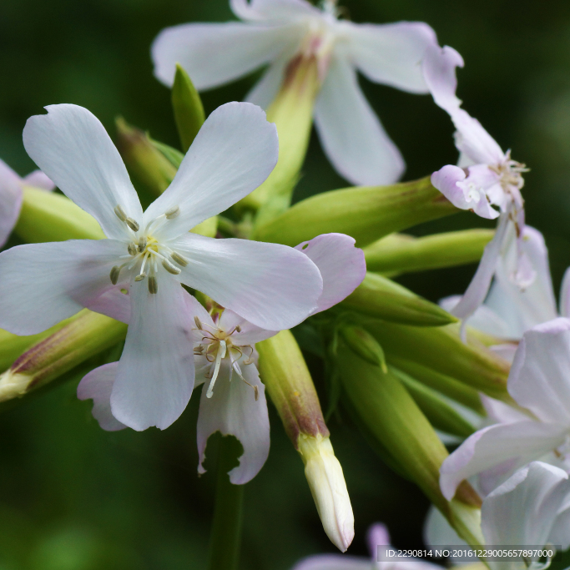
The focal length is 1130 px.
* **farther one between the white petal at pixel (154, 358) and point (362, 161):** Point (362, 161).
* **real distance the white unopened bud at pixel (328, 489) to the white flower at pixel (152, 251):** 2.7 cm.
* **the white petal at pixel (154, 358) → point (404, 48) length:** 6.6 cm.
